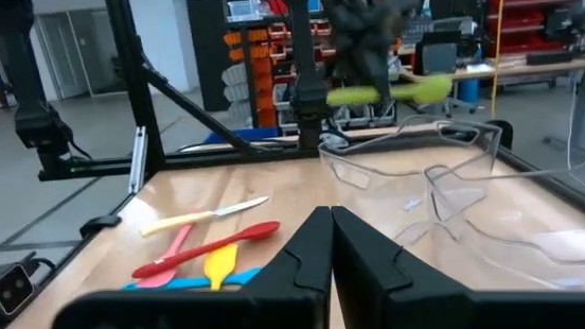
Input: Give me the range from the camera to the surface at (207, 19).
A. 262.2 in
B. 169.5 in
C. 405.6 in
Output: B
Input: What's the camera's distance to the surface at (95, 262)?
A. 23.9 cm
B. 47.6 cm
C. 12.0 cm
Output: B
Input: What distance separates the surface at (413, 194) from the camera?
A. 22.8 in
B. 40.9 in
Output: A
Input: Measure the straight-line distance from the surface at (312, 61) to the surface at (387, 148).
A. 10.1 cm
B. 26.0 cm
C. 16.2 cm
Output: B
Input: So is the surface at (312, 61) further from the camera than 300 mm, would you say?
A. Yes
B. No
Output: A
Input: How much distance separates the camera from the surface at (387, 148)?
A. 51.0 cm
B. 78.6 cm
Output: B
